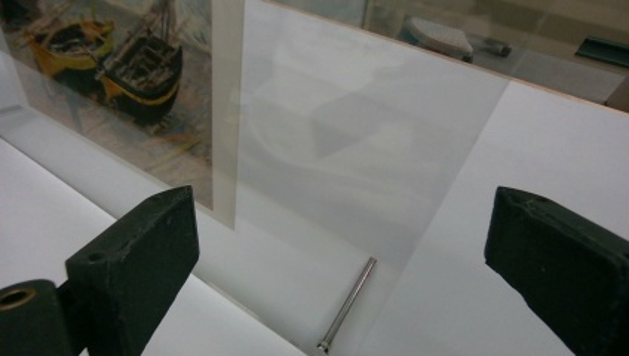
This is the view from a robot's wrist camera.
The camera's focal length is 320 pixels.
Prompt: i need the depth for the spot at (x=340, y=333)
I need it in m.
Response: 0.172

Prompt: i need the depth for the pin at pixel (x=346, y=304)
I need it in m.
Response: 0.183

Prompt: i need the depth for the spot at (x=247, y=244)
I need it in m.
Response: 0.204

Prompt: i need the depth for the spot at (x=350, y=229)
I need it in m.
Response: 0.218

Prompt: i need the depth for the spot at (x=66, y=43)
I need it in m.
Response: 0.150

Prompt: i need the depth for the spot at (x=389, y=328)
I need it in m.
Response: 0.176

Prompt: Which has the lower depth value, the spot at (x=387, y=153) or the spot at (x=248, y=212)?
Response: spot at (x=248, y=212)

